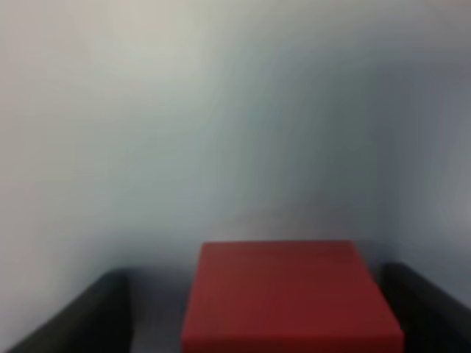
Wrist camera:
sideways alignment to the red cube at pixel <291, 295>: 0.7 cm to the right
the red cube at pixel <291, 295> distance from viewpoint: 9.5 cm
